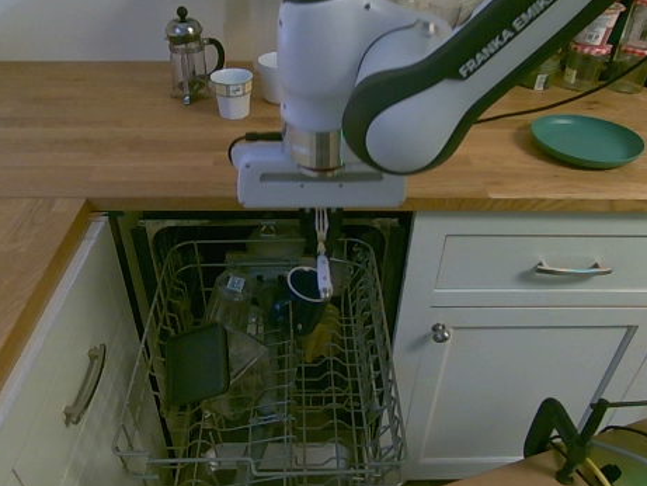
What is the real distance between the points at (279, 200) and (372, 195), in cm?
11.0
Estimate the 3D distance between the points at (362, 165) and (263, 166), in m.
0.11
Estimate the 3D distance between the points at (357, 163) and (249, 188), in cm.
13.4
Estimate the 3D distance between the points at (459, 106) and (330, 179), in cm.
22.4
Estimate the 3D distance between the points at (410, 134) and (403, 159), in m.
0.02
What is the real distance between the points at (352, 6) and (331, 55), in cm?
4.5
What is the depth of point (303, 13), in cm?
49.5
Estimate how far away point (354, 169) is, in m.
0.62
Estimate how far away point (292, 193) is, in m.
0.66
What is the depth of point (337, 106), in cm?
55.4
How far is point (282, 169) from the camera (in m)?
0.64
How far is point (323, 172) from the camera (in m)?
0.62
